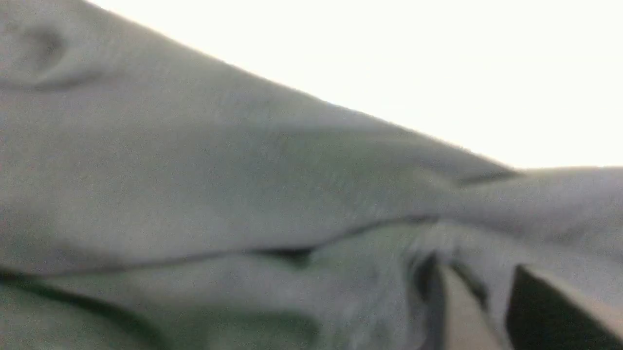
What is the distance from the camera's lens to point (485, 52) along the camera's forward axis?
175 mm

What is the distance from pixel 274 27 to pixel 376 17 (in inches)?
1.59

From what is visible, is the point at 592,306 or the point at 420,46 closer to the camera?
the point at 592,306

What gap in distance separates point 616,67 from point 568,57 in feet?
0.063

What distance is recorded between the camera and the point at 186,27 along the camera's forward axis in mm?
177

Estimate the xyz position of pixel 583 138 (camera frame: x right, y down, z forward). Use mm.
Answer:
(110, -17, 180)

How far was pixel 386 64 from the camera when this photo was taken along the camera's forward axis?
0.177 metres

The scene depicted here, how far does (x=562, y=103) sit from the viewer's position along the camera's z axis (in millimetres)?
178

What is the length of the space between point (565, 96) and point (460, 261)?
0.087 meters

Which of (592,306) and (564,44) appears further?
(564,44)

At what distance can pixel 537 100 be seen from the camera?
0.178 meters

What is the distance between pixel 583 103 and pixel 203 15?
156 mm

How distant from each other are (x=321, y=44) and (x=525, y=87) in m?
0.083

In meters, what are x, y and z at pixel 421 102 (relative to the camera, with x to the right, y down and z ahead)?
(0.045, -0.031, 0.180)

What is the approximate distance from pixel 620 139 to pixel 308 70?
0.129 metres

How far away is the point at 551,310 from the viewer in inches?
3.86

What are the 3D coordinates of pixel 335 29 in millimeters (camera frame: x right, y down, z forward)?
(10, -59, 174)

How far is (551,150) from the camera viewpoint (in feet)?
0.594

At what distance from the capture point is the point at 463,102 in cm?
17.9

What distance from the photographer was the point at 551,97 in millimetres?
177

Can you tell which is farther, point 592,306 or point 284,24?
point 284,24
